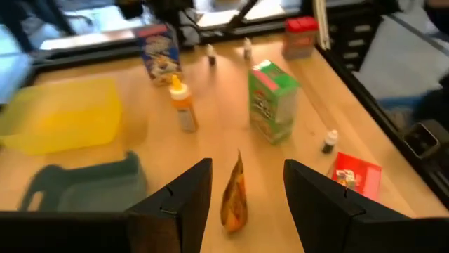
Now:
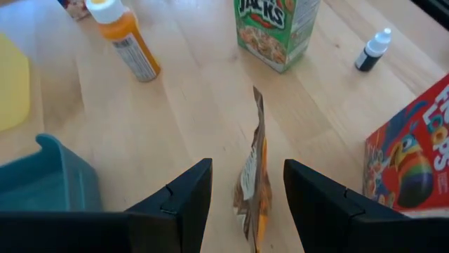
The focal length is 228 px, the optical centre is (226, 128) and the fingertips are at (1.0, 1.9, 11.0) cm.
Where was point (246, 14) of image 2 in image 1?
[254, 106]
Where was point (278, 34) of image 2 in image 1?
[269, 122]
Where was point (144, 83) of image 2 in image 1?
[187, 133]
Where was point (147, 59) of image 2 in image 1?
[193, 121]
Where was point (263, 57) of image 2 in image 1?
[262, 132]
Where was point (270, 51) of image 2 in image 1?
[265, 130]
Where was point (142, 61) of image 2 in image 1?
[189, 122]
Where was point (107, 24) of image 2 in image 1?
[177, 101]
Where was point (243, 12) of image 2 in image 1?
[252, 105]
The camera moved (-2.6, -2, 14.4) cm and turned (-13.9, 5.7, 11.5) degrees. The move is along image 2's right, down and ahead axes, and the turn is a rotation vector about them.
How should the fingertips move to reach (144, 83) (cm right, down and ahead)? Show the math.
Match in image 1: (187, 133)
Lens distortion: small, but there's too little parallax to triangulate reliably
Depth ≈ 26.8 cm
Right of the camera ≈ -9.8 cm
Down from the camera ≈ -5.4 cm
From the fingertips = (right, down, depth) − fingertips = (-9.8, -5.4, 26.8) − (1.0, 1.9, 11.0) = (-10.8, -7.3, 15.8) cm
Would the fingertips close on that exact spot? no
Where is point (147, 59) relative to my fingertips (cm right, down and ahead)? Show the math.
Match in image 1: (193, 121)
Lens distortion: small, but there's too little parallax to triangulate reliably
Depth ≈ 24.5 cm
Right of the camera = (x − centre x) × depth / focal length = (147 − 226) × 24.5 / 228 = -8.5 cm
Down from the camera = (y − centre y) × depth / focal length = (59 − 128) × 24.5 / 228 = -7.4 cm
From the fingertips = (right, down, depth) − fingertips = (-8.5, -7.4, 24.5) − (1.0, 1.9, 11.0) = (-9.5, -9.3, 13.5) cm
Would the fingertips close on that exact spot? no
